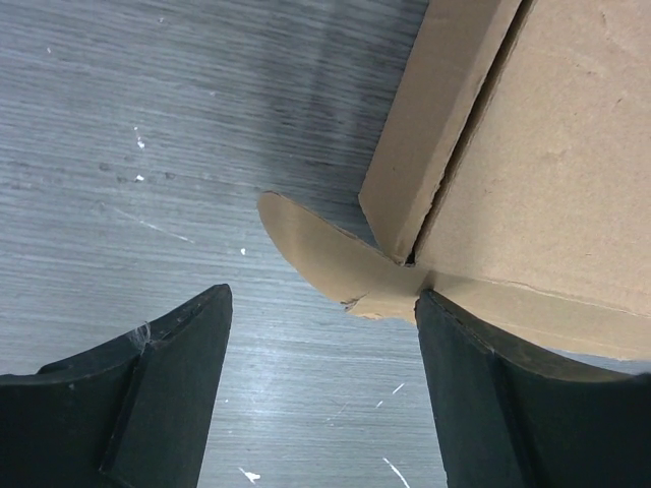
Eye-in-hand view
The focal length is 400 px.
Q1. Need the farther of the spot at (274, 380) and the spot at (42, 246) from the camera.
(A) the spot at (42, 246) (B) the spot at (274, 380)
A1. (B) the spot at (274, 380)

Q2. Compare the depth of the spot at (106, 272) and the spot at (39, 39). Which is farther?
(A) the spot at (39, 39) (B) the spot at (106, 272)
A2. (B) the spot at (106, 272)

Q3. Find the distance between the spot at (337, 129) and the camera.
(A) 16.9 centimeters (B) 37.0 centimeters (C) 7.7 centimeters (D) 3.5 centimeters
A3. (A) 16.9 centimeters

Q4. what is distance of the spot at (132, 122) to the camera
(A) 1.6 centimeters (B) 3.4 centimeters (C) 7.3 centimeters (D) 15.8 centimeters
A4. (D) 15.8 centimeters

